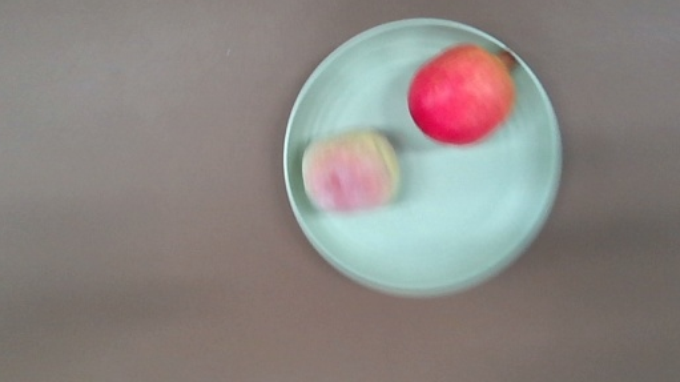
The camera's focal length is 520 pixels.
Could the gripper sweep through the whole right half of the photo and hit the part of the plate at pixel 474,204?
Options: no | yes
yes
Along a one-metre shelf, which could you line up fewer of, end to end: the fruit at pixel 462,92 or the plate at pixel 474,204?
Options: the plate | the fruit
the plate
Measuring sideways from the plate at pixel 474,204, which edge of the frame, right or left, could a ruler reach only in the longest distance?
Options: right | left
left
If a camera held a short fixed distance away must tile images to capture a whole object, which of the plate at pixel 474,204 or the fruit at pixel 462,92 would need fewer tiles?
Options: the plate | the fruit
the fruit
